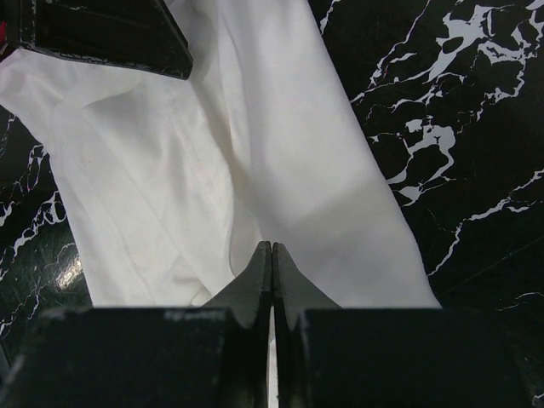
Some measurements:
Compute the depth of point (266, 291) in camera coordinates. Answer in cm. 9.1 cm.
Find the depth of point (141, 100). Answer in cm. 21.9 cm.
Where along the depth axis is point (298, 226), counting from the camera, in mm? 182 mm.
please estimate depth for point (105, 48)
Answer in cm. 16.9 cm.
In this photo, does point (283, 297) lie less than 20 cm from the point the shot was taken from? Yes.
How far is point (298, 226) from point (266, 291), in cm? 9.3 cm.
